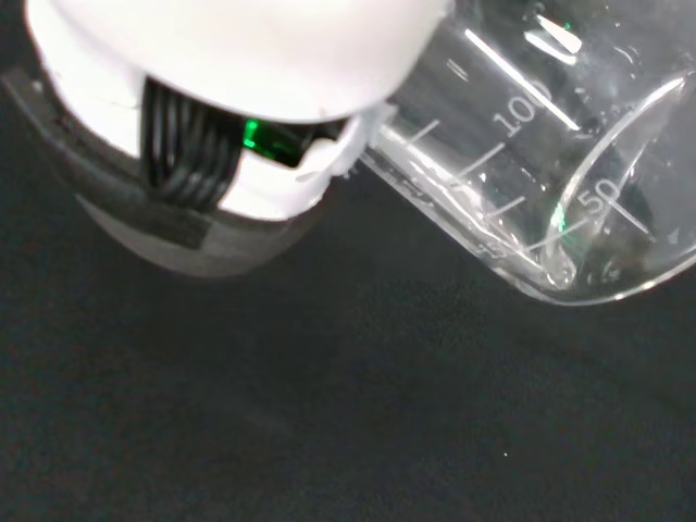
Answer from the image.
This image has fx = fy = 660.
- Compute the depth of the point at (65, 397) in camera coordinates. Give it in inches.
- 8.5 in.
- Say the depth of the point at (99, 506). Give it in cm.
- 21.3 cm.
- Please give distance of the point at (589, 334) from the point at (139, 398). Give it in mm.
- 166 mm.
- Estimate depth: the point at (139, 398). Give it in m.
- 0.221 m.
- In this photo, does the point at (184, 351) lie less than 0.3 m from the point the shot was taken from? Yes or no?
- Yes.
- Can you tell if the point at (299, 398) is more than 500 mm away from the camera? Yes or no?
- No.
